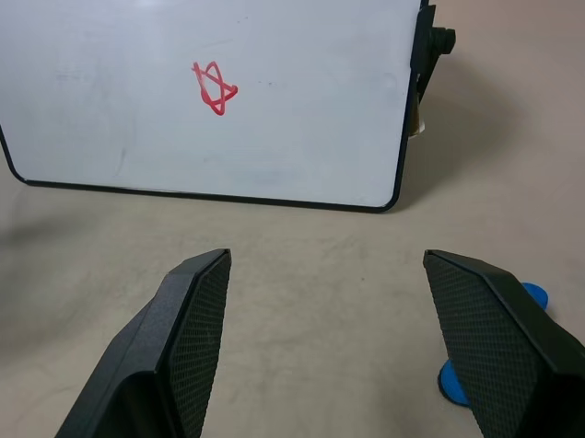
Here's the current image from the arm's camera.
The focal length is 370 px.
Is the surface at <10, 342> nearer the camera than the surface at <522, 355>, or is it the reverse? For the surface at <10, 342> versus the surface at <522, 355>, closer to the camera is the surface at <522, 355>.
How far back from the lens is the surface at <268, 404>, in centimetres? The surface at <268, 404> lies at roughly 16.7 centimetres from the camera.
in the picture how much farther away the surface at <259, 83> is than the surface at <298, 320>
(in centimetres) Compared with the surface at <298, 320>, the surface at <259, 83> is farther from the lens by 3.3 centimetres.
